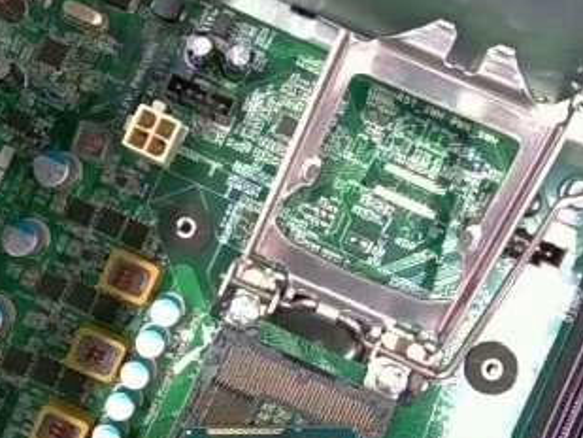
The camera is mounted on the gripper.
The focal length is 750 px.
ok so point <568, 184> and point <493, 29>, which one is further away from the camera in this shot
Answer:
point <568, 184>
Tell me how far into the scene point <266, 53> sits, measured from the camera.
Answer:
16.9 cm
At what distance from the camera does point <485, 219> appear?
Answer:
15.6 cm
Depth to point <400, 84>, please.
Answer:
14.8 cm
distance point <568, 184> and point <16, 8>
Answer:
13.1 cm
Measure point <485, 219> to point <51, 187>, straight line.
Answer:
9.3 cm
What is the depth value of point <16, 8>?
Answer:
16.1 cm
